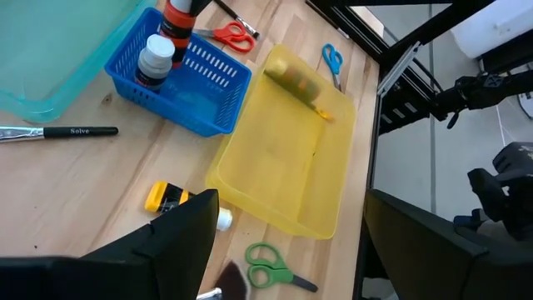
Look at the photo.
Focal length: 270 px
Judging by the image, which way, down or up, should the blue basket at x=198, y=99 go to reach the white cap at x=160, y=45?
up
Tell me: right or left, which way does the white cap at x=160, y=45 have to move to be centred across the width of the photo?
right
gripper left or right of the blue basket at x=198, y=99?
right
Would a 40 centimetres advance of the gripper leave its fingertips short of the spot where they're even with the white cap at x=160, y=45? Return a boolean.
false
